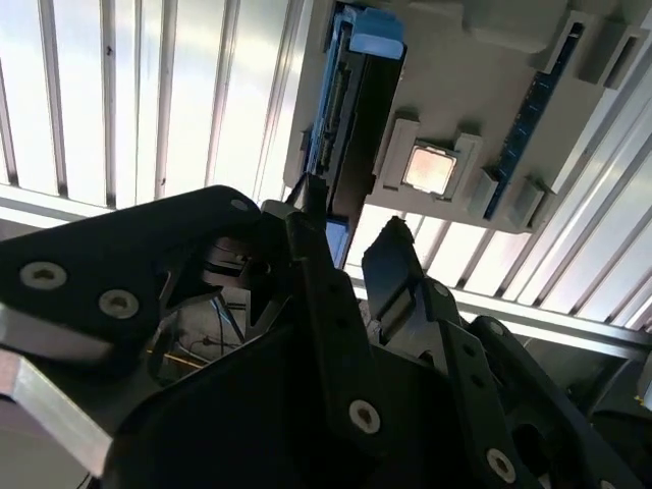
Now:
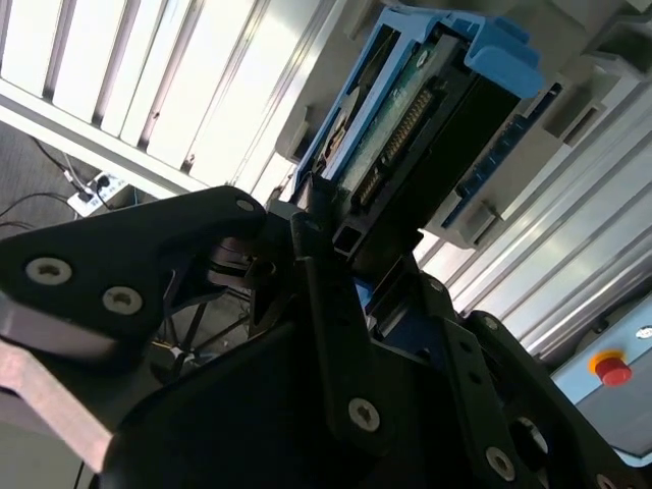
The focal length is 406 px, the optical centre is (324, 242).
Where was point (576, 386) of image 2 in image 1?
out of view
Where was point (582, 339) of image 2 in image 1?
out of view
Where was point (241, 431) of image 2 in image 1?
on the gripper
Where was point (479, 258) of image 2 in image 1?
[540, 237]
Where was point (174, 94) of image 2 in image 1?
[173, 154]
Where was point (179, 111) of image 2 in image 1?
[182, 169]
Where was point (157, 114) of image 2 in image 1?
[164, 180]
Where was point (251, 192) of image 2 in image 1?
hidden
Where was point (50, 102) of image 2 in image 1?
[66, 197]
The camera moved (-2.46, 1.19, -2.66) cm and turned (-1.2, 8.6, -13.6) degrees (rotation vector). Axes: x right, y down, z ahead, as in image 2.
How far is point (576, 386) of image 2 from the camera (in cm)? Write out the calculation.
In image 1: out of view, so can't triangulate
Depth by eye ≈ 44.1 cm
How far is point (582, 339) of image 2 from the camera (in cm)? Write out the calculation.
In image 1: out of view, so can't triangulate
Depth by eye ≈ 44.6 cm
